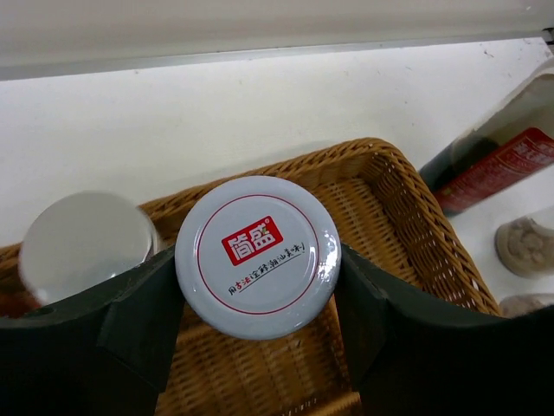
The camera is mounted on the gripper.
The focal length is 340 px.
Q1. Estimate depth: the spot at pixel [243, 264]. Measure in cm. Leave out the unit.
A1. 12.0

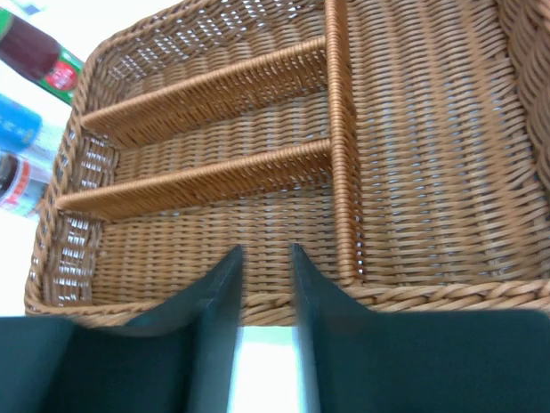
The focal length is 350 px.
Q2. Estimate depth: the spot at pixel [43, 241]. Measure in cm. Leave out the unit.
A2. 29.8

